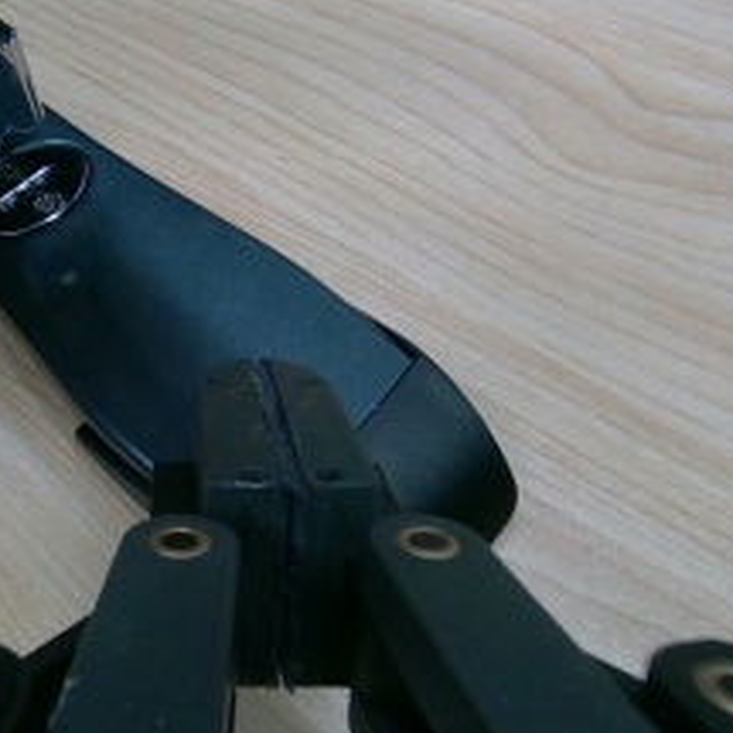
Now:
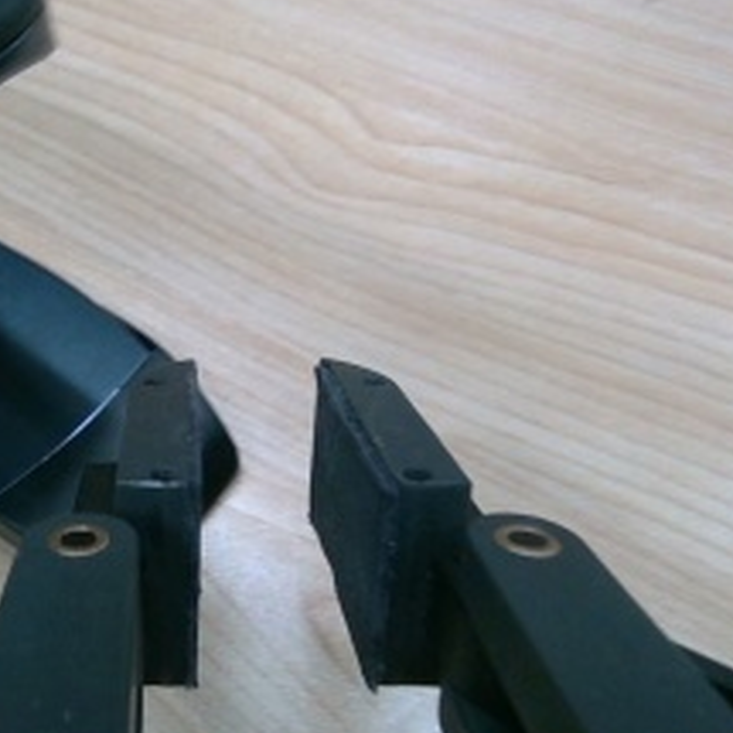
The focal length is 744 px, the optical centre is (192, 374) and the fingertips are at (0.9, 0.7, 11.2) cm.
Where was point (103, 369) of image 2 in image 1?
[358, 376]
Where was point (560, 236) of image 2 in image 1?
out of view
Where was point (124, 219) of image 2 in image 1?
[337, 191]
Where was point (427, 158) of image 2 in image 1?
[713, 135]
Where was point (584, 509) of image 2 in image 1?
out of view
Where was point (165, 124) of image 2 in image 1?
[376, 80]
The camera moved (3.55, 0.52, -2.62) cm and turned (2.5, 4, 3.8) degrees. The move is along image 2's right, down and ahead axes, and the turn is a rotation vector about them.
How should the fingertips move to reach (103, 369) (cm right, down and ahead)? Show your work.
Match in image 1: (358, 376)
Lens distortion: small
With the camera's turn undone = (358, 376) rotated by (-2.5, -4, -3.8) degrees = (305, 399)
Shift in x = 305 - 103 = 202 px
Pixels from centre = 305 - 192 = 113 px
Depth = (focal length × move right - pixels from centre × move ahead) / shift = (744 × 3.55 - 113 × (-2.62)) / 202 = (2641.2 - (-296.06)) / 202 = 2937.26 / 202 = 14.5 cm
Right of the camera = (x - centre x) × depth / focal length = (103 - 192) × 14.5 / 744 = -1.7 cm
Down from the camera = (y - centre y) × depth / focal length = (369 - 374) × 14.5 / 744 = -0.1 cm
Offset = (right, down, depth) - fingertips = (-1.7, -0.1, 14.5) - (0.9, 0.7, 11.2) = (-2.6, -0.8, 3.3) cm
Between the fingers? no
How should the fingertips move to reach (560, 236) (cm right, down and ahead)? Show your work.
Match in image 1: out of view, so can't triangulate
Estimated depth ≈ 17.5 cm
Right of the camera = (x - centre x) × depth / focal length = (560 - 192) × 17.5 / 744 = 8.7 cm
Down from the camera = (y - centre y) × depth / focal length = (236 - 374) × 17.5 / 744 = -3.2 cm
Offset = (right, down, depth) - fingertips = (8.7, -3.2, 17.5) - (0.9, 0.7, 11.2) = (7.8, -3.9, 6.3) cm
Between the fingers? no
